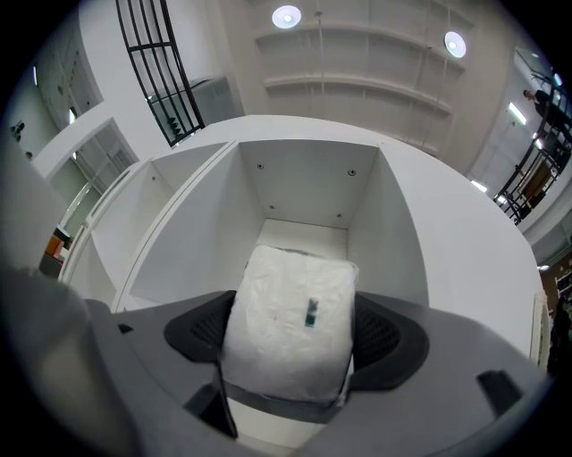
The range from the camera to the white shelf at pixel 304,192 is 297 mm.
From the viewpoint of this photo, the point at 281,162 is 249 mm away.
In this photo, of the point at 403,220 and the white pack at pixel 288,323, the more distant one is the point at 403,220.
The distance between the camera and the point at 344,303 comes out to 64 mm.
